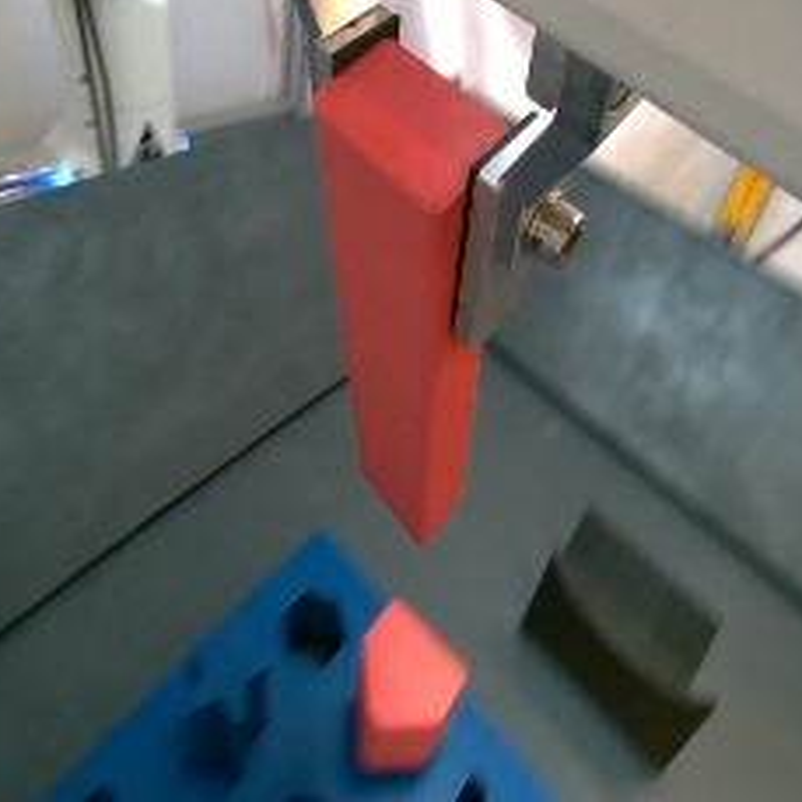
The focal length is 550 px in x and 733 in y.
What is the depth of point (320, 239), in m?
0.573
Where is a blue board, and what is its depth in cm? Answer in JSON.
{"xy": [246, 681], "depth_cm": 28.1}
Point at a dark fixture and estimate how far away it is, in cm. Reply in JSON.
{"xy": [628, 625], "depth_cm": 45.5}
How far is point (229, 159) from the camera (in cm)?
51.2
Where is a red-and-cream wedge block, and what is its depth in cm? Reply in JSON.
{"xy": [401, 688], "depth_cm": 29.2}
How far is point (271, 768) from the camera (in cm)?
30.5
